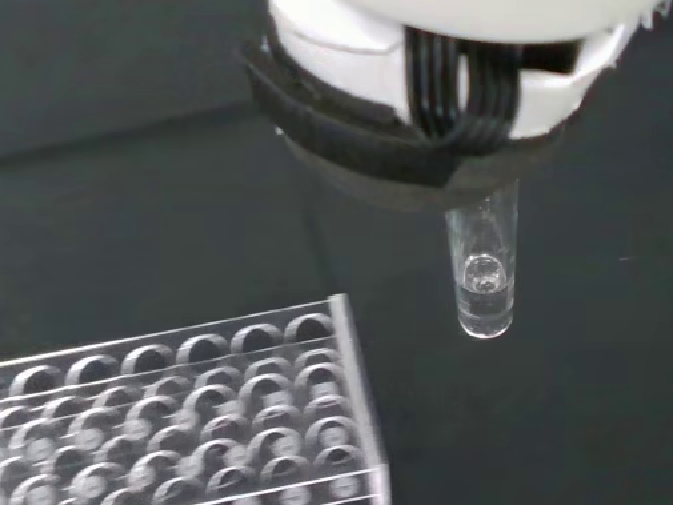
Which is the more distant of the spot at pixel [73, 485] and the spot at pixel [143, 16]? Answer: The spot at pixel [143, 16]
I'm trying to figure out if the spot at pixel [189, 395] or the spot at pixel [229, 128] is closer to the camera. Which? Answer: The spot at pixel [189, 395]
Can you tell me whether the spot at pixel [28, 121] or the spot at pixel [364, 259] is closer to the camera? Answer: The spot at pixel [364, 259]
Based on this photo, what's the distance between the spot at pixel [364, 259] and the spot at pixel [28, 121]? Roughly is fine. Answer: Approx. 243 mm
What depth does the camera see the spot at pixel [643, 120] at? Roughly is fine. Answer: Approx. 499 mm
